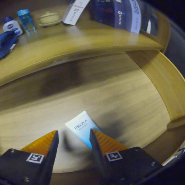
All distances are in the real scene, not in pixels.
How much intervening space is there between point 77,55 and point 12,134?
243 millimetres

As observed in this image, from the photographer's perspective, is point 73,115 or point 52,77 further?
point 52,77

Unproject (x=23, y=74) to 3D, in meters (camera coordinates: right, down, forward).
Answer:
(-0.091, -0.029, 0.097)

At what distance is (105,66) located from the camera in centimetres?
25.0

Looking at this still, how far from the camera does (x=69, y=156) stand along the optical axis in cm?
13.5

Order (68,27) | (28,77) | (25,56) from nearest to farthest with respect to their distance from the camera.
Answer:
1. (25,56)
2. (68,27)
3. (28,77)

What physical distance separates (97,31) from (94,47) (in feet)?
0.308

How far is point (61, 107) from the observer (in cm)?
18.6

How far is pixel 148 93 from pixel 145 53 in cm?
12.8

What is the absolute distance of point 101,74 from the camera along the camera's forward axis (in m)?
0.235

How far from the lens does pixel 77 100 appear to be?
197 millimetres

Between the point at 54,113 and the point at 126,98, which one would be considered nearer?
the point at 54,113

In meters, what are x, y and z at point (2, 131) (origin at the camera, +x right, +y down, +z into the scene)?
(-0.230, 0.120, 0.134)

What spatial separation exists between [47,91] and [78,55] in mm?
136

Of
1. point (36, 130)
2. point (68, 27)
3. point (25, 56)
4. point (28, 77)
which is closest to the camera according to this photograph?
point (25, 56)

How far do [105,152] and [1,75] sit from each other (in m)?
0.182

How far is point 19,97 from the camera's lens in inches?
7.47

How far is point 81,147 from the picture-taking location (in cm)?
14.7

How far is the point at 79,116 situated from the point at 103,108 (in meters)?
0.054

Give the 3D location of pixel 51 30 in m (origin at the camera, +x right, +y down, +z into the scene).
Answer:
(-0.100, -0.200, 0.180)

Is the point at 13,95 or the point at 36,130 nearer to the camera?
the point at 36,130

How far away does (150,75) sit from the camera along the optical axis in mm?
229

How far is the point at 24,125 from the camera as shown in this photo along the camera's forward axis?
0.155 m
